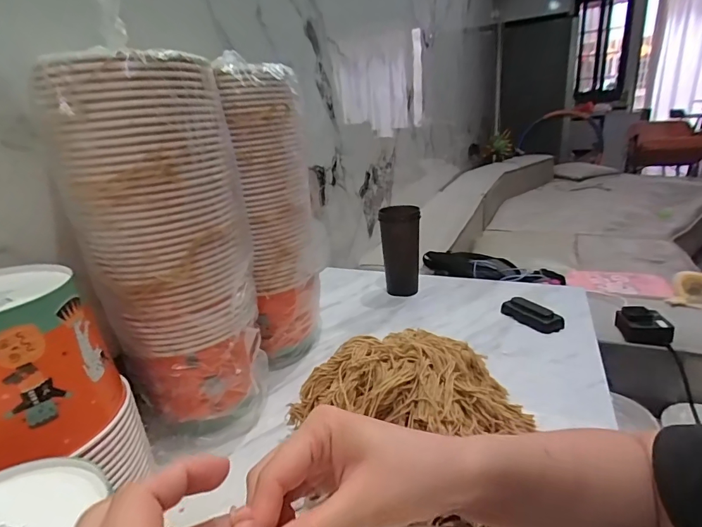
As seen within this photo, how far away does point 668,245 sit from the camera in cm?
165.3

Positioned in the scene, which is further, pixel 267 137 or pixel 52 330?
pixel 267 137

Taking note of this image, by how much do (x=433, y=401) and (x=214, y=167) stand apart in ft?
1.111

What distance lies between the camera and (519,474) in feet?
0.864

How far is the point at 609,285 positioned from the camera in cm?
109.4

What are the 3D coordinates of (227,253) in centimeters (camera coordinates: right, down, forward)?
(-14.5, -1.1, 47.2)

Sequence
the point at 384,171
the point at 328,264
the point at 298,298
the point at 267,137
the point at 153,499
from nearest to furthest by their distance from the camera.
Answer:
1. the point at 153,499
2. the point at 267,137
3. the point at 298,298
4. the point at 328,264
5. the point at 384,171

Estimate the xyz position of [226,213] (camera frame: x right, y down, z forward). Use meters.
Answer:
(-0.142, -0.057, 0.459)

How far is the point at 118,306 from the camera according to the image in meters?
0.437

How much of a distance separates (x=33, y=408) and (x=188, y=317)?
16.2 cm

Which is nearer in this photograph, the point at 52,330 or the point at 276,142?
the point at 52,330

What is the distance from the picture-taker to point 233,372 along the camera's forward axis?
18.79 inches

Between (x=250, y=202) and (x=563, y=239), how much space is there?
61.60 inches

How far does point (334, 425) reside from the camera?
0.232 m

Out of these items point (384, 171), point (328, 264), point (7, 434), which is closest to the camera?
point (7, 434)

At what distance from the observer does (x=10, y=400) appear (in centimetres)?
30.1

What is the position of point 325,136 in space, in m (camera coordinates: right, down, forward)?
(-0.064, -0.311, 0.987)

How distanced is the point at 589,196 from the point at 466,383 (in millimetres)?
2472

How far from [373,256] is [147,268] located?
831 millimetres

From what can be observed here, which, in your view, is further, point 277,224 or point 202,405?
point 277,224

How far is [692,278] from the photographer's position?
1.112m

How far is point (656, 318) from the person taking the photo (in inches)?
29.89

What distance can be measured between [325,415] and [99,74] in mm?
357
